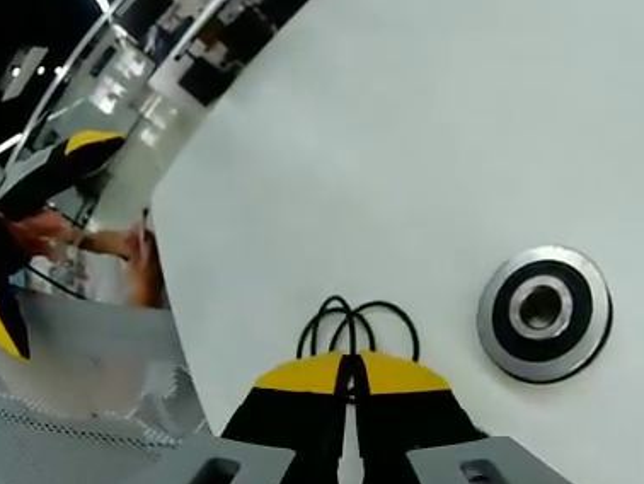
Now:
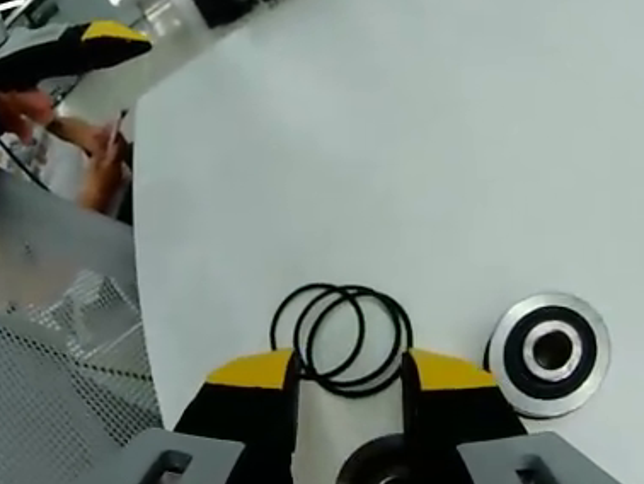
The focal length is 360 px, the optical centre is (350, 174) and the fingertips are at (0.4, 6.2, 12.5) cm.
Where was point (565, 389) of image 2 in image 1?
[564, 346]
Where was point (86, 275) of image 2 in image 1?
[155, 368]
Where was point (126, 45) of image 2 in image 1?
[103, 146]
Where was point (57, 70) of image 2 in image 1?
[56, 188]
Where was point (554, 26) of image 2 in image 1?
out of view
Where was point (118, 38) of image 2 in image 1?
[95, 142]
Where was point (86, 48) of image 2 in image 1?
[72, 161]
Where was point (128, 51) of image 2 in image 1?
[107, 151]
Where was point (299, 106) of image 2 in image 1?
[286, 149]
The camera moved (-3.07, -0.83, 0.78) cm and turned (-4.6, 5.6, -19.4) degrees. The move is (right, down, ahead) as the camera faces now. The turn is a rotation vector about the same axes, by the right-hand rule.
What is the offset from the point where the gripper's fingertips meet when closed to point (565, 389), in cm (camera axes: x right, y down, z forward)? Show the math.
Match in image 1: (564, 346)
Lens distortion: too large to triangulate
Estimated depth ≈ 7.9 cm
Right of the camera ≈ 6.4 cm
Down from the camera ≈ 6.4 cm
Offset = (right, down, depth) - fingertips = (6.4, 6.4, 7.9) - (0.4, 6.2, 12.5) = (6.0, 0.2, -4.6) cm
Between the fingers? no
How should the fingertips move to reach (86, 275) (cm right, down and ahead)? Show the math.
Match in image 1: (155, 368)
Lens distortion: too large to triangulate
Estimated depth ≈ 19.2 cm
Right of the camera ≈ -18.2 cm
Down from the camera ≈ 6.9 cm
Offset = (right, down, depth) - fingertips = (-18.2, 6.9, 19.2) - (0.4, 6.2, 12.5) = (-18.6, 0.7, 6.7) cm
Between the fingers? no
